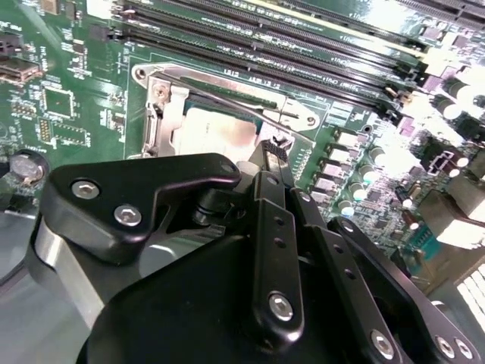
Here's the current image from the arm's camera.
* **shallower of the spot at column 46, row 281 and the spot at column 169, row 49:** spot at column 46, row 281
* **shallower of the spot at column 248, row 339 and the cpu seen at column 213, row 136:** spot at column 248, row 339
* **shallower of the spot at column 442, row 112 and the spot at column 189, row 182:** spot at column 189, row 182
